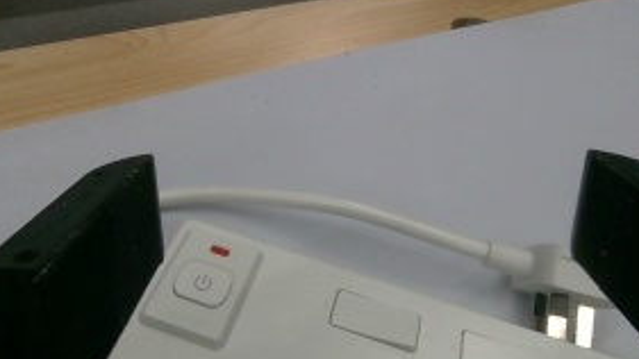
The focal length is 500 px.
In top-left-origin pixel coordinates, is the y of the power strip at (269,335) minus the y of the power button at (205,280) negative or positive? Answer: positive
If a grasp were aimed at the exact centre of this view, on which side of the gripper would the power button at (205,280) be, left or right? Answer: left
